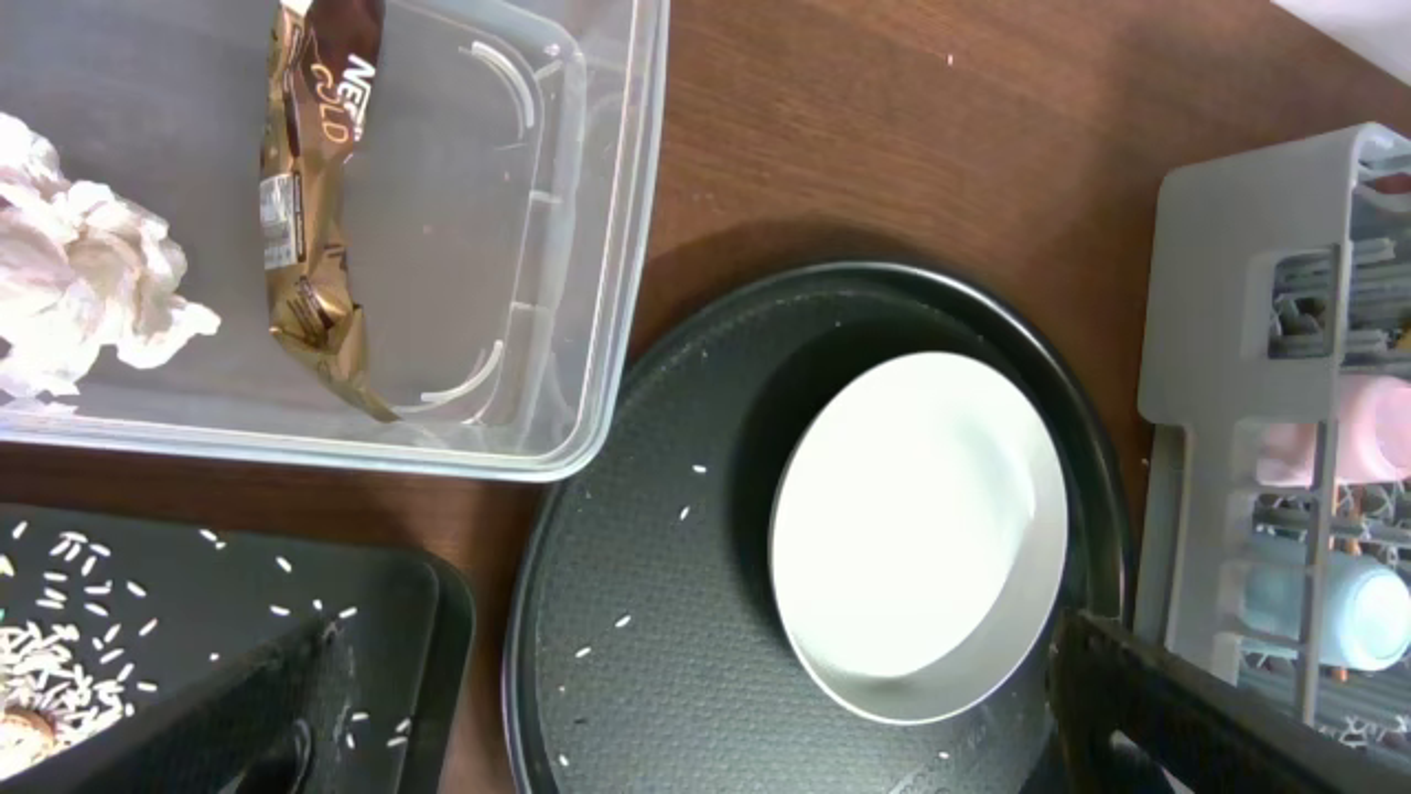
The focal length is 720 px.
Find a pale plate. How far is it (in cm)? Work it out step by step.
Location: (918, 537)
Edge pixels: (918, 353), (918, 722)
Size in pixels = 722 − 353 = 369 px
Physical size ≈ 18.7 cm
Distance = focal length × physical size ÷ size in pixels = 720 × 18.7 ÷ 369 = 36.5 cm
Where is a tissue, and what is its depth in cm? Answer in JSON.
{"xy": [91, 256], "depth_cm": 20.8}
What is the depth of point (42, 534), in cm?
23.5
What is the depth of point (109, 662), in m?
0.242
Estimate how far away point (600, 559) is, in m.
0.311
